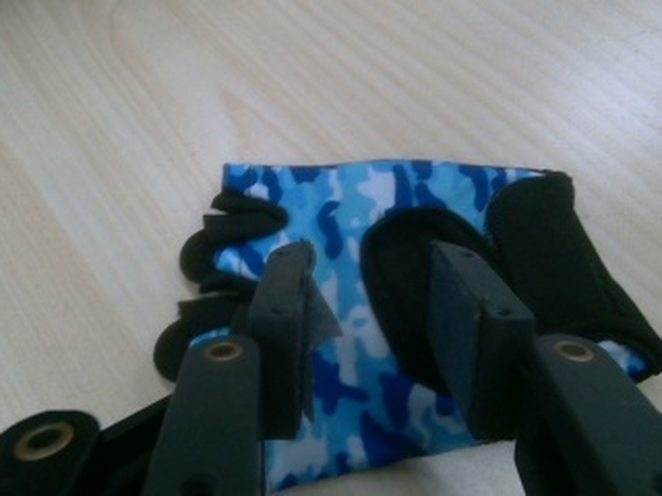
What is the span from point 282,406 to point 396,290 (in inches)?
1.58

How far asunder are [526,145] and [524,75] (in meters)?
0.035

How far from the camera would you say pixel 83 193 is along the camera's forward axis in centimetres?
14.4

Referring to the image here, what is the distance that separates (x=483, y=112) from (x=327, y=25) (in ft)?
0.237

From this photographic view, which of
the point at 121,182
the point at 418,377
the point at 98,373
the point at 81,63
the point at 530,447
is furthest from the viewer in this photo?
the point at 81,63

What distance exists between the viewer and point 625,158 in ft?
0.525

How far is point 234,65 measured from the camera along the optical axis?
0.171 meters

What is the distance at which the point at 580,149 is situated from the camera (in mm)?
161

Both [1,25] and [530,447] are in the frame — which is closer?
[530,447]

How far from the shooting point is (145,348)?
4.87 inches

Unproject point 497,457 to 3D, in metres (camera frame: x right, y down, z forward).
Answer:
(0.043, 0.054, 0.115)

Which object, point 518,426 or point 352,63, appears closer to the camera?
point 518,426

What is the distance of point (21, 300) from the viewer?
0.420 ft

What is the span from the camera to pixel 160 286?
5.19 inches

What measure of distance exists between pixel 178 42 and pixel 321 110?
0.065 meters

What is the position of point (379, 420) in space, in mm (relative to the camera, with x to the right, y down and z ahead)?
(10, 37, 95)

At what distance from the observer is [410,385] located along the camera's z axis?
0.313 ft

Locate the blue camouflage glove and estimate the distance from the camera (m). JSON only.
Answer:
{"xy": [346, 207], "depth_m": 0.119}
